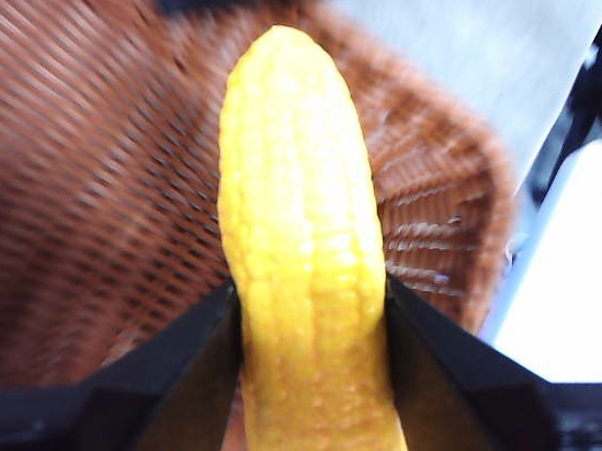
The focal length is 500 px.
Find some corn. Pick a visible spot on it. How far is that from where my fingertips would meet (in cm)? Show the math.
Where the fingertips would meet: at (311, 289), depth ≈ 13.3 cm
Corn: at (298, 254), depth ≈ 10.0 cm
Forward = object depth − fingertip depth = 10.0 − 13.3 = -3.3 cm
Right of the fingertips ≈ -0.3 cm
Down from the fingertips ≈ -1.4 cm
Total distance = √(forward² + right² + down²) = √((-3.3)² + (-0.3)² + (-1.4)²) = 3.6 cm
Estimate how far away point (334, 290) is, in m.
0.101
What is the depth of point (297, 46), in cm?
11.8
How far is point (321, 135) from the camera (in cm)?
10.7
